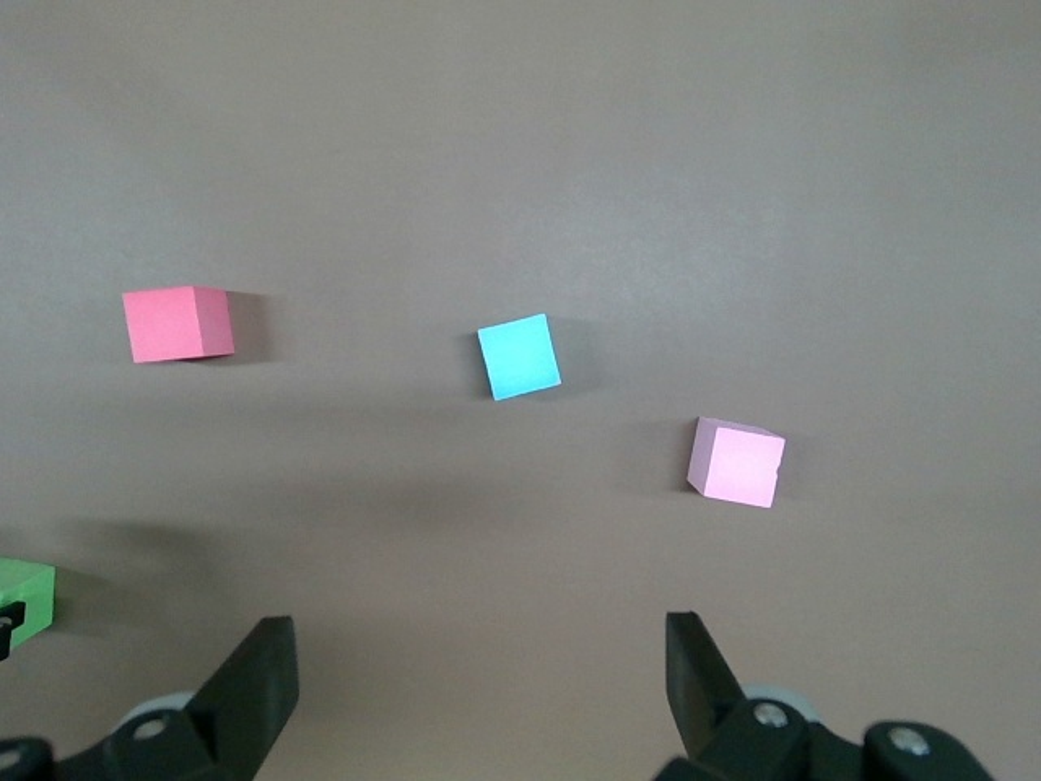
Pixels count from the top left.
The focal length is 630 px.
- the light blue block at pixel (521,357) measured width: 6 cm.
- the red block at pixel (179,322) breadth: 6 cm.
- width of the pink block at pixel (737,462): 7 cm.
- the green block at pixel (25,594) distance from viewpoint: 57 cm.
